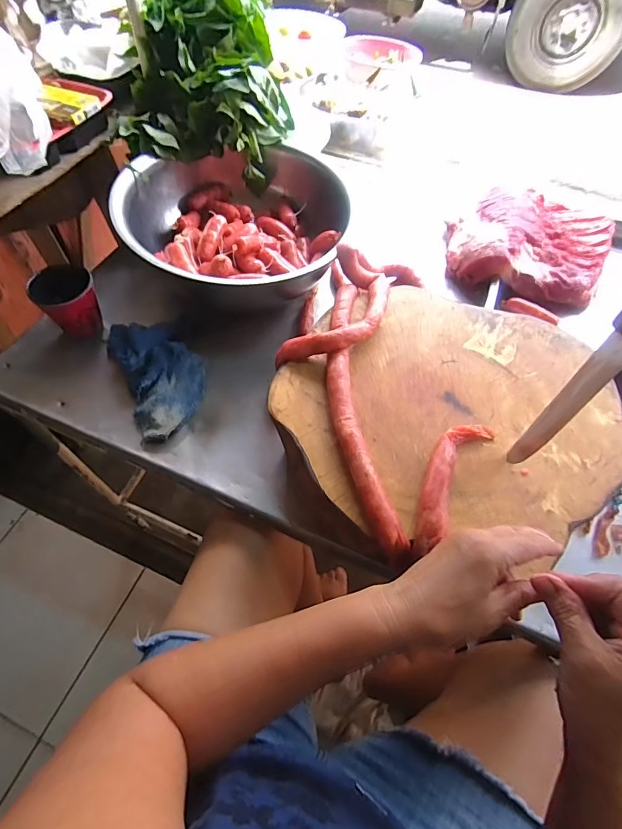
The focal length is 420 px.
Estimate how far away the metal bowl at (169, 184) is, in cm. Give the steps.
Opposite edges: (110, 221), (350, 221)
Real size ≈ 40.6 cm
Apparent size = 350 − 110 = 240 px
Distance = focal length × real size ÷ apparent size = 420 × 40.6 ÷ 240 = 71.0 cm
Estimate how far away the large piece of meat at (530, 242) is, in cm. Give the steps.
Opposite edges: (445, 246), (612, 245)
Real size ≈ 30.7 cm
Apparent size = √((612 − 445)² + (246 − 245)²) = 167 px
Distance = focal length × real size ÷ apparent size = 420 × 30.7 ÷ 167 = 77.2 cm
